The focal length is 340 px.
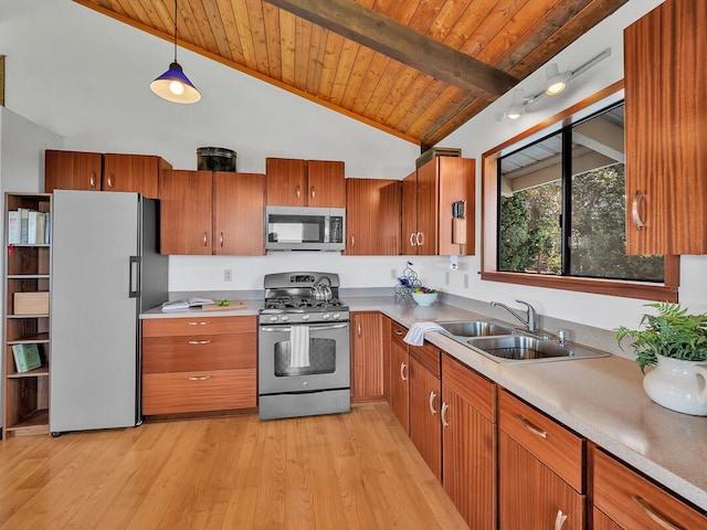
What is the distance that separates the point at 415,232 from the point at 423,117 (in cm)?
110

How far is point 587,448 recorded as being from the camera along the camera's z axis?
3.14 ft

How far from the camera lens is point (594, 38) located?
1677 mm

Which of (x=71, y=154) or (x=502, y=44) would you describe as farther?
(x=71, y=154)

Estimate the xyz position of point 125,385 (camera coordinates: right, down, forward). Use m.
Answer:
(-1.75, 0.93, 2.63)

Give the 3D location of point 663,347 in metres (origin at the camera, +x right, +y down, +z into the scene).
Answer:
(0.90, 0.24, 0.99)

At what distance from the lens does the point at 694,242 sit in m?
0.95

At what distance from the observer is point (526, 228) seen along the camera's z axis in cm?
242

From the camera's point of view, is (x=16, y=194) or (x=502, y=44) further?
(x=16, y=194)

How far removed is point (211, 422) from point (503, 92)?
10.9ft

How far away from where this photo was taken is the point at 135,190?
116 inches

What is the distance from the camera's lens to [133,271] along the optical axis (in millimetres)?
2662

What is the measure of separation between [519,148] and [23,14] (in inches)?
175

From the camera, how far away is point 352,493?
1970 mm

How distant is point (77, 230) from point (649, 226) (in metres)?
3.32

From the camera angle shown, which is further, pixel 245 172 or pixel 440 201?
pixel 245 172

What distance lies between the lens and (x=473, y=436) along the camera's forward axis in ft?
5.09

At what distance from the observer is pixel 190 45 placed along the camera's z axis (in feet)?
10.9

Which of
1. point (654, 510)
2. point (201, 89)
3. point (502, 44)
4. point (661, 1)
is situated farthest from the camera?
point (201, 89)

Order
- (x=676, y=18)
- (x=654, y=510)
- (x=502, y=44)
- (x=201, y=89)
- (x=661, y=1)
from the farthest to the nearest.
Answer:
(x=201, y=89)
(x=502, y=44)
(x=661, y=1)
(x=676, y=18)
(x=654, y=510)

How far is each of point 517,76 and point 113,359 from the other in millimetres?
3555

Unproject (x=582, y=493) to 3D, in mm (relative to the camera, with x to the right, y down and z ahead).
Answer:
(644, 641, 962)

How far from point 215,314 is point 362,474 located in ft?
5.37
